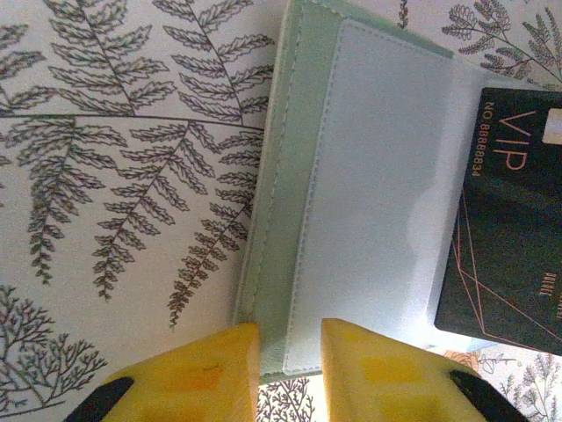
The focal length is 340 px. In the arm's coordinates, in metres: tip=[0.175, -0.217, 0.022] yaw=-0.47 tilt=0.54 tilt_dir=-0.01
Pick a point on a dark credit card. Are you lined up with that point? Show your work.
Dark credit card: at (505, 219)
Where the gripper would land: (280, 326)
Offset right in the picture ≈ 0.077 m
Offset up in the picture ≈ 0.026 m
Picture right, in the arm's axes = (cos(yaw), sin(yaw)) = (cos(-0.47), sin(-0.47)) = (0.892, -0.453)
Picture up, in the arm's axes = (-sin(yaw), cos(yaw)) = (0.453, 0.892)
Move = offset right × picture right + offset up × picture up = 0.077 × (0.892, -0.453) + 0.026 × (0.453, 0.892) = (0.080, -0.012) m
Target = tip + move = (0.175, -0.217) + (0.080, -0.012) = (0.255, -0.229) m
Length of the move = √(0.080² + (-0.012)²) = 0.081 m
Lined up (within 0.02 m)? 0.081 ≥ 0.02, so no
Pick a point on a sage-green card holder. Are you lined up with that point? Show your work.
Sage-green card holder: at (369, 175)
Where the gripper would land: (280, 326)
Offset right in the picture ≈ 0.030 m
Offset up in the picture ≈ 0.042 m
Picture right, in the arm's axes = (cos(yaw), sin(yaw)) = (cos(-0.47), sin(-0.47)) = (0.892, -0.453)
Picture up, in the arm's axes = (-sin(yaw), cos(yaw)) = (0.453, 0.892)
Move = offset right × picture right + offset up × picture up = 0.030 × (0.892, -0.453) + 0.042 × (0.453, 0.892) = (0.046, 0.024) m
Target = tip + move = (0.175, -0.217) + (0.046, 0.024) = (0.221, -0.193) m
Length of the move = √(0.046² + 0.024²) = 0.052 m
Lined up (within 0.02 m)? 0.052 ≥ 0.02, so no
